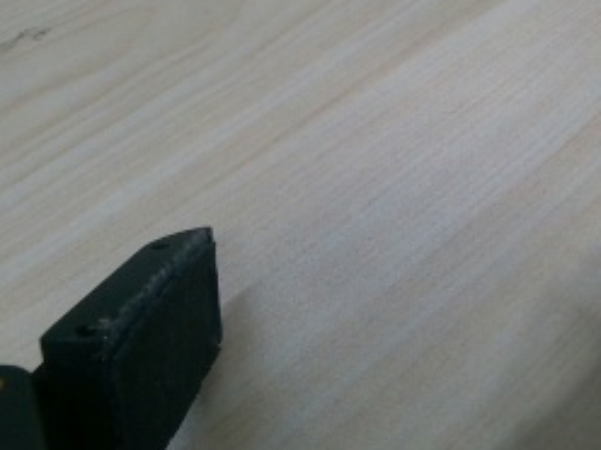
### the depth at the point at [561, 30]? Round it.
0.14 metres

### If I'm looking through this camera, how far away is the point at [49, 390]? Round it.
0.07 metres

### How far is the point at [328, 293] from me, looking through this camera? Round it.
0.11 metres

### How far would I have to move to get from the point at [561, 30] to the point at [505, 412] in a straight line? Round it.
0.10 metres

### In this picture, how far from the camera is the point at [505, 412]? Round it.
0.09 metres

### Tell me the distance from the viewpoint to the point at [422, 235]. Round it.
0.11 metres

### Depth of the point at [580, 141] from the viewer? Round it.
0.12 metres

### How far do you reckon the point at [49, 390] is from the point at [233, 3]? Round it.
0.12 metres

